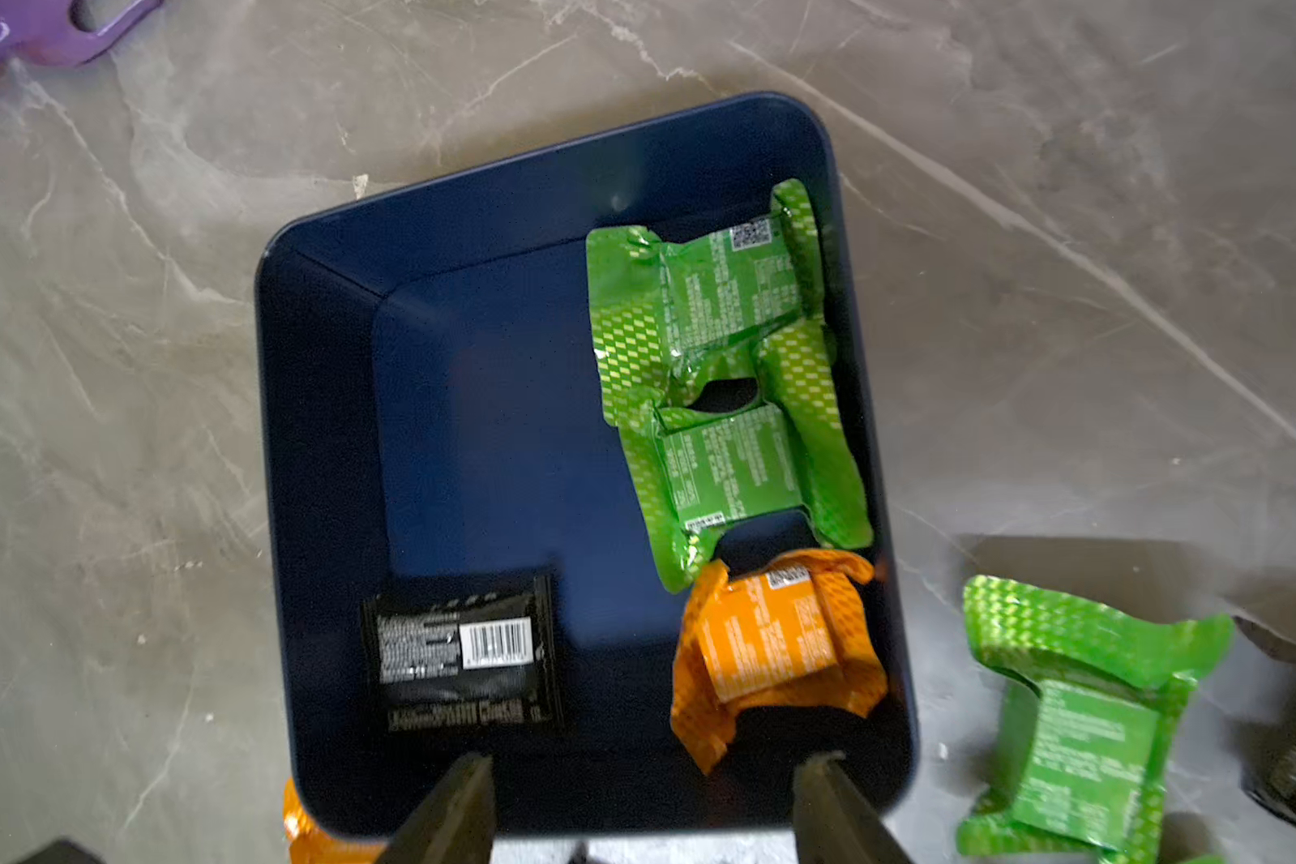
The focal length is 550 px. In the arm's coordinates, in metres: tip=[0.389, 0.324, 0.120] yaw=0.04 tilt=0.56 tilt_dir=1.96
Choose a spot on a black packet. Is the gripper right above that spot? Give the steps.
Black packet: at (464, 671)
Where the gripper would land: (689, 654)
Gap right in the picture ≈ -0.083 m
Gap up in the picture ≈ -0.011 m
Picture right, in the arm's axes = (cos(yaw), sin(yaw)) = (cos(0.04), sin(0.04)) = (0.999, 0.040)
Picture up, in the arm's axes = (-sin(yaw), cos(yaw)) = (-0.040, 0.999)
Move = gap right × picture right + gap up × picture up = -0.083 × (0.999, 0.040) + (-0.011) × (-0.040, 0.999) = (-0.082, -0.014) m
Target = tip + move = (0.389, 0.324) + (-0.082, -0.014) = (0.307, 0.310) m
Distance to move = √((-0.082)² + (-0.014)²) = 0.083 m
Lined up (within 0.02 m)? 0.083 ≥ 0.02, so no
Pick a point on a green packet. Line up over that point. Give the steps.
Green packet: at (707, 310)
Where the gripper would land: (689, 654)
Gap right in the picture ≈ 0.005 m
Gap up in the picture ≈ 0.110 m
Picture right, in the arm's axes = (cos(yaw), sin(yaw)) = (cos(0.04), sin(0.04)) = (0.999, 0.040)
Picture up, in the arm's axes = (-sin(yaw), cos(yaw)) = (-0.040, 0.999)
Move = gap right × picture right + gap up × picture up = 0.005 × (0.999, 0.040) + 0.110 × (-0.040, 0.999) = (0.001, 0.110) m
Target = tip + move = (0.389, 0.324) + (0.001, 0.110) = (0.390, 0.434) m
Distance to move = √(0.001² + 0.110²) = 0.110 m
Already lined up (within 0.02 m)? 0.110 ≥ 0.02, so no
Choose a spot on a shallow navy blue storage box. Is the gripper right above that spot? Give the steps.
Shallow navy blue storage box: at (442, 445)
Where the gripper would land: (689, 654)
Gap right in the picture ≈ -0.104 m
Gap up in the picture ≈ 0.069 m
Picture right, in the arm's axes = (cos(yaw), sin(yaw)) = (cos(0.04), sin(0.04)) = (0.999, 0.040)
Picture up, in the arm's axes = (-sin(yaw), cos(yaw)) = (-0.040, 0.999)
Move = gap right × picture right + gap up × picture up = -0.104 × (0.999, 0.040) + 0.069 × (-0.040, 0.999) = (-0.107, 0.065) m
Target = tip + move = (0.389, 0.324) + (-0.107, 0.065) = (0.282, 0.389) m
Distance to move = √((-0.107)² + 0.065²) = 0.125 m
Lined up (within 0.02 m)? 0.125 ≥ 0.02, so no
